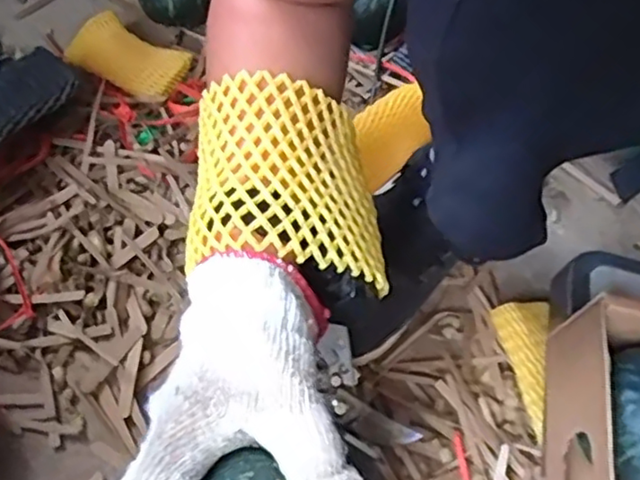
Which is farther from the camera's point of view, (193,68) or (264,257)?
(193,68)

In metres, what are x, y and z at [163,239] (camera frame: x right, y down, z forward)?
(-0.129, -0.001, 0.502)

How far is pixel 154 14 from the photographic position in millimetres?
613

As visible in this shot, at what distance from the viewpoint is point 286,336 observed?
0.981 feet

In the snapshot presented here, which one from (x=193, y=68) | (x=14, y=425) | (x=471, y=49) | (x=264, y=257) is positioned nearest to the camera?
(x=471, y=49)

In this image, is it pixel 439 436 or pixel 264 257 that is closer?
pixel 264 257

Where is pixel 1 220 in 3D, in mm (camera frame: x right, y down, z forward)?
(-253, -15, 467)

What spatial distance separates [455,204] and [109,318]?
271 millimetres

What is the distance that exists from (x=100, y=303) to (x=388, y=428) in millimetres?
228

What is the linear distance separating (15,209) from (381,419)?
0.324 meters

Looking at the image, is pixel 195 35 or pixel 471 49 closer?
pixel 471 49

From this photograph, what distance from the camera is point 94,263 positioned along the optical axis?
472 mm

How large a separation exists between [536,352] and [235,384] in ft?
0.894

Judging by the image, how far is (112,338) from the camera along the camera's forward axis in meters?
0.458

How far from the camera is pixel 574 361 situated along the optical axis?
396 millimetres

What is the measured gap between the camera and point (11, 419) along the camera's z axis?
427 mm

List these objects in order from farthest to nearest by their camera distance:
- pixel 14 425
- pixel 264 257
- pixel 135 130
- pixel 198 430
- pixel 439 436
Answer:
pixel 135 130 > pixel 439 436 > pixel 14 425 > pixel 264 257 > pixel 198 430

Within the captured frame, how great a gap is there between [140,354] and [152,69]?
10.65 inches

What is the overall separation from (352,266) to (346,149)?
0.241ft

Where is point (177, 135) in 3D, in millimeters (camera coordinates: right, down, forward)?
(-123, -90, 519)

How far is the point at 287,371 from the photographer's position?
28.6 centimetres

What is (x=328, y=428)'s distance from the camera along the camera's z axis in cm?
27.4

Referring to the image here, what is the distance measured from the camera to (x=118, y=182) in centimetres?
51.2
